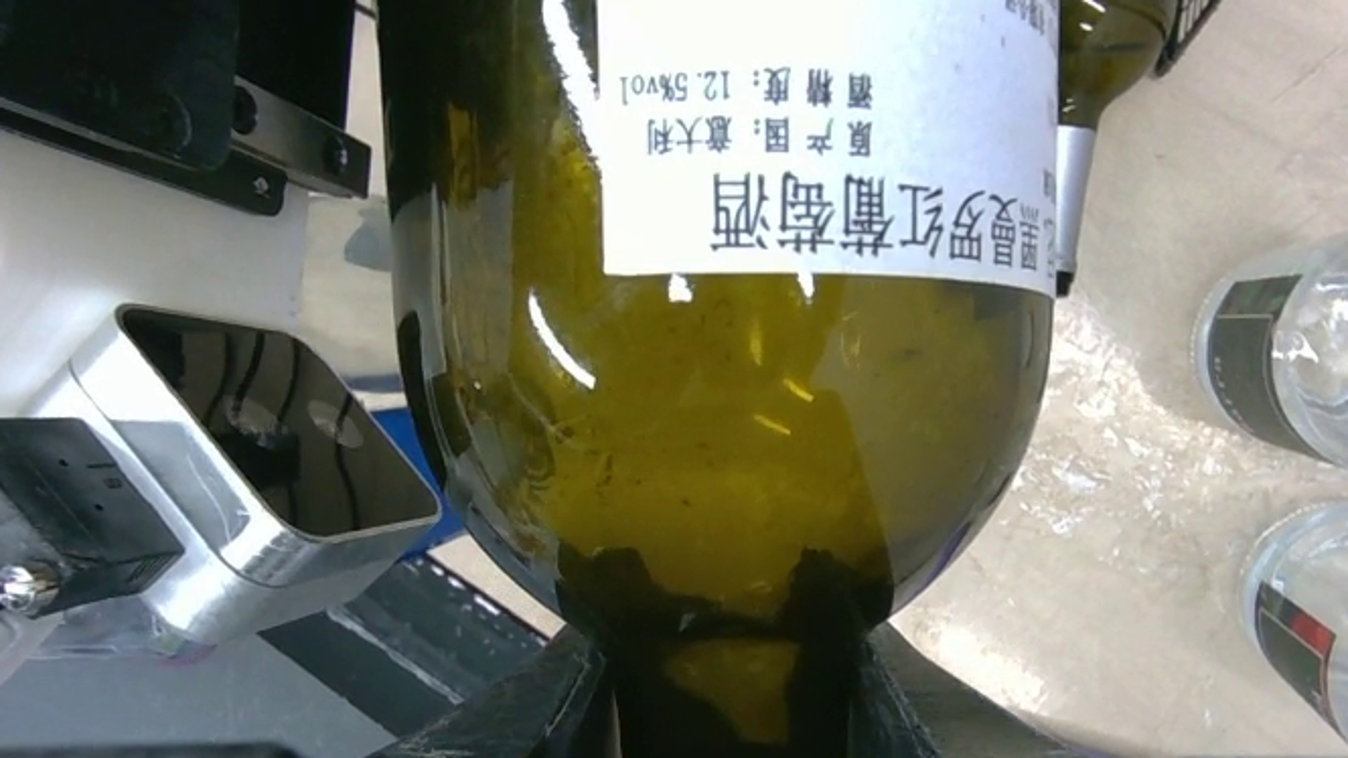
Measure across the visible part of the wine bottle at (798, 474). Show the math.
Real size ~ 7.1 cm
Edges: (444, 474), (1012, 474)
Apparent size = 1012 - 444 = 568 px
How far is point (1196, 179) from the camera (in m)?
0.409
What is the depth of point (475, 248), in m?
0.096
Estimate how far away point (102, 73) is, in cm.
9.7
